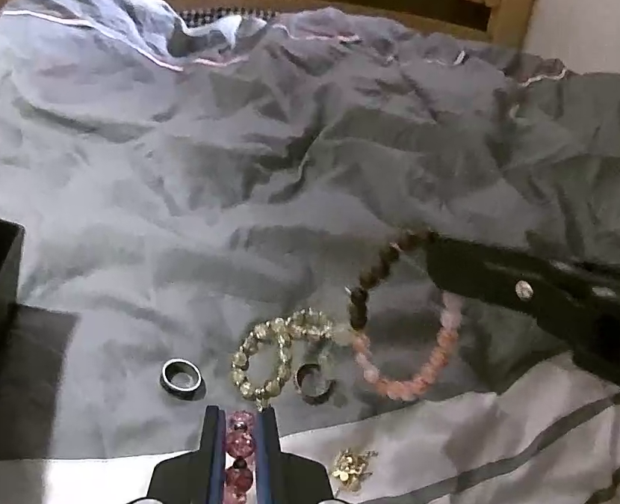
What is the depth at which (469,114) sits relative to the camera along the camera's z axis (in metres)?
0.47

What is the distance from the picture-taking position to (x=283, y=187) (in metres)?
0.37

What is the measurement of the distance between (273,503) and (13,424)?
0.17m

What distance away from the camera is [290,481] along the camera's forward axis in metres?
0.09

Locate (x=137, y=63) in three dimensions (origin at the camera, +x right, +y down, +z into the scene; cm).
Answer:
(-18.9, -22.4, 47.6)

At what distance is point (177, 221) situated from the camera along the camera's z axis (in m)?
0.31

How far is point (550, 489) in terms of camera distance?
0.668ft

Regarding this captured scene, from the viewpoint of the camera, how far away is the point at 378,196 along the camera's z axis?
0.35 meters

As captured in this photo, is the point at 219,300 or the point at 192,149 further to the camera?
the point at 192,149

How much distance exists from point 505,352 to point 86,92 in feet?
1.38

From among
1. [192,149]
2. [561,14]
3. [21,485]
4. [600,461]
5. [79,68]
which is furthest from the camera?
[561,14]

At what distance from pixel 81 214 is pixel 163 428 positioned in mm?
149

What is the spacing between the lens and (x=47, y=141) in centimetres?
32.4

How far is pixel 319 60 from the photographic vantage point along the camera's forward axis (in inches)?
20.85

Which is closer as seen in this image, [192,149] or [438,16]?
[192,149]

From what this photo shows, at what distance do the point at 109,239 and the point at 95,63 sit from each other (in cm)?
29.2

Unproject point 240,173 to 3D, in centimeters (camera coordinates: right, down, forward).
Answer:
(-5.3, -6.3, 36.1)

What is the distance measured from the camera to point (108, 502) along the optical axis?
16.0cm

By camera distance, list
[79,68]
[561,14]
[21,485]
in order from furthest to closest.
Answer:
[561,14] > [79,68] > [21,485]

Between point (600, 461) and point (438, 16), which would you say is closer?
point (600, 461)

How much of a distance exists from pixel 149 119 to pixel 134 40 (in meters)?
0.20

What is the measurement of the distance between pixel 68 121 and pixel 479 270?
1.116ft

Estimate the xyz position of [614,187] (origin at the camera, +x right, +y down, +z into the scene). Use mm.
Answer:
(275, -67, 347)
